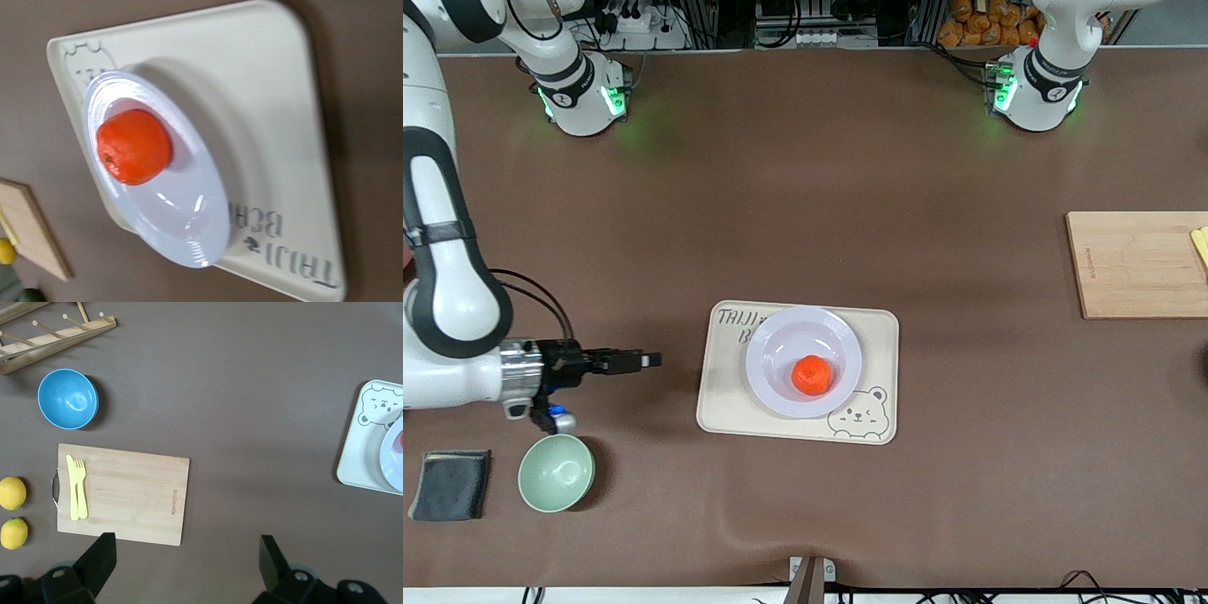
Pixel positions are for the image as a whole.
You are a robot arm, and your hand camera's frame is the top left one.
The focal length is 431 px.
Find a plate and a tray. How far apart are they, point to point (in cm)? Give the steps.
Plate: at (182, 219), depth: about 48.2 cm
Tray: at (265, 86), depth: about 32.4 cm
Offset in the image plane: about 14.5 cm
Depth offset = 48.2 - 32.4 = 15.8 cm
Total distance = sqrt(offset in the image plane^2 + depth offset^2) = sqrt(14.5^2 + 15.8^2) = 21.4 cm
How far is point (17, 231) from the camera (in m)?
1.081
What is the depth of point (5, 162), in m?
0.929
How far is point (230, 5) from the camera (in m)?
0.309
